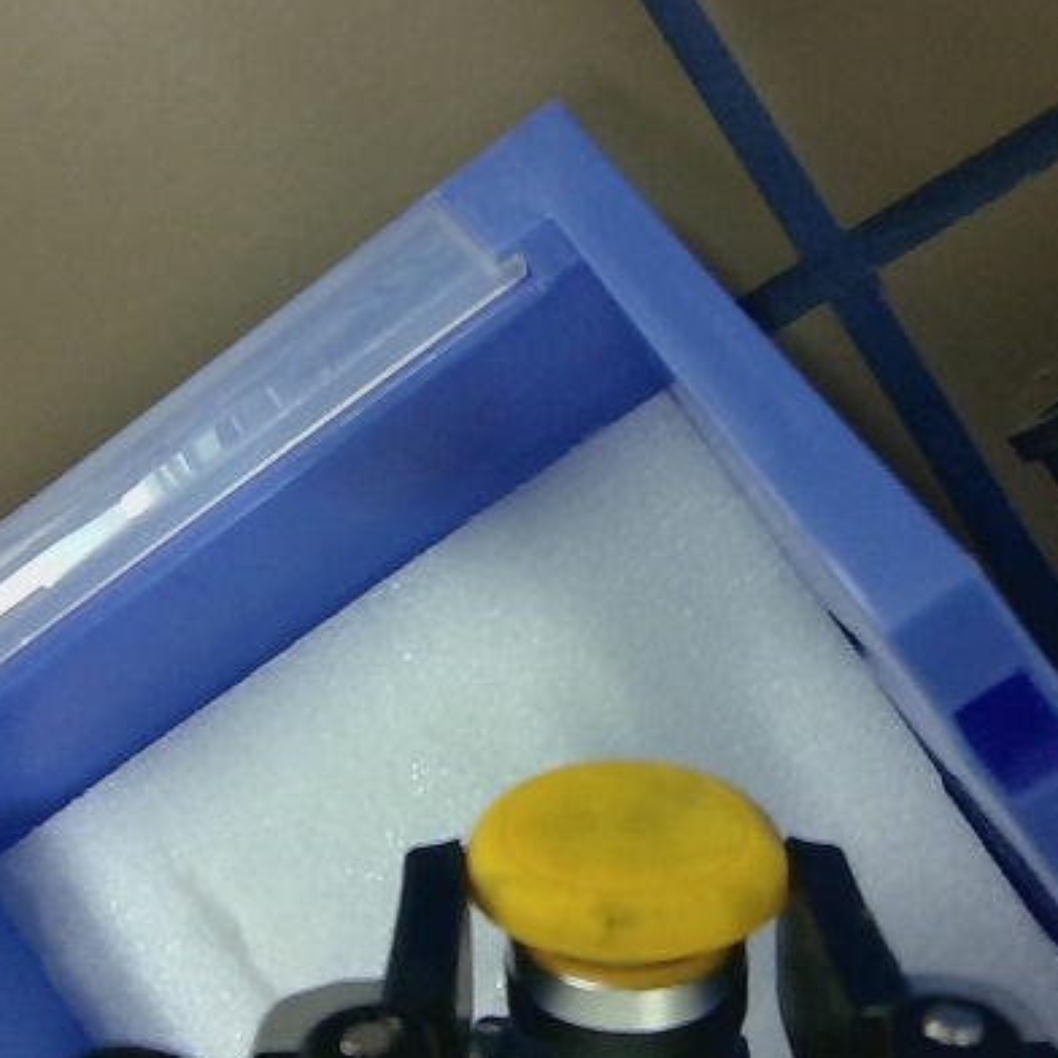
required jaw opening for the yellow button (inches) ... 1.5
